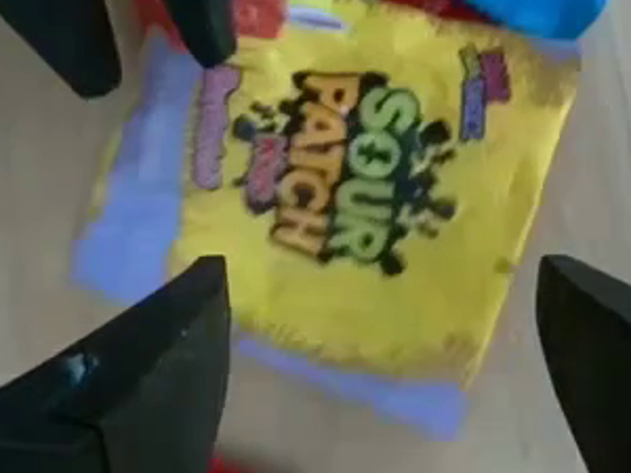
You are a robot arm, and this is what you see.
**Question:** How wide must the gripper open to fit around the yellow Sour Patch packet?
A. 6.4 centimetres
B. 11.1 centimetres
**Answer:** A

